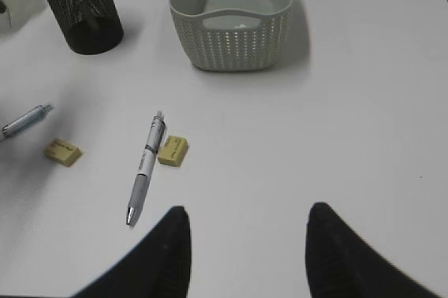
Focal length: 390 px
For the arm to point straight at the basket @ column 242, row 41, its up/down shift in the gripper's own frame is 0.6 centimeters up.
Right now, the grey pen @ column 158, row 128 is 33.1 centimeters from the gripper tips.
The left-right offset of the basket @ column 242, row 41 with respect to the end effector is 0.2 centimeters to the left.
